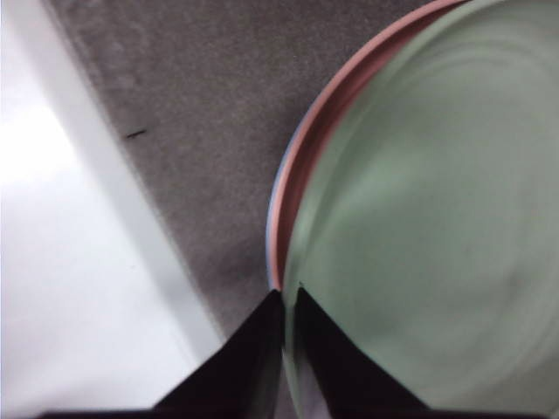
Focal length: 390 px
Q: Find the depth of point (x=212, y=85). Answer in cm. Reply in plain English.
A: Around 17.8 centimeters.
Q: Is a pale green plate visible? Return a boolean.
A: True
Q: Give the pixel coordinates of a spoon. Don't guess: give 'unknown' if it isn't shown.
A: unknown
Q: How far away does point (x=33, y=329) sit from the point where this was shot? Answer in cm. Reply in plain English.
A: Looks like 18.3 centimeters.
